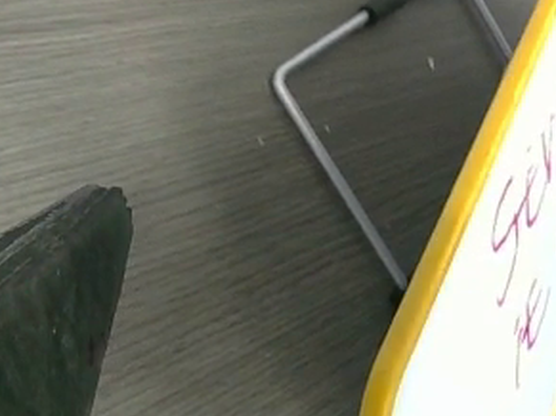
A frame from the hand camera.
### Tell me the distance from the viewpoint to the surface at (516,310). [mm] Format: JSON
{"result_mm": 232}

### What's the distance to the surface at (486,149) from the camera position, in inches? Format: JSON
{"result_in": 7.0}

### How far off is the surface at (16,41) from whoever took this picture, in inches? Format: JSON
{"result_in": 9.5}

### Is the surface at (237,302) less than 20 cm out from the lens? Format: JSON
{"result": false}

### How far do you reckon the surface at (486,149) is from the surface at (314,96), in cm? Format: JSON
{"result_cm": 13.8}

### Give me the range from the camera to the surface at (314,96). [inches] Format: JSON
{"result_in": 12.1}

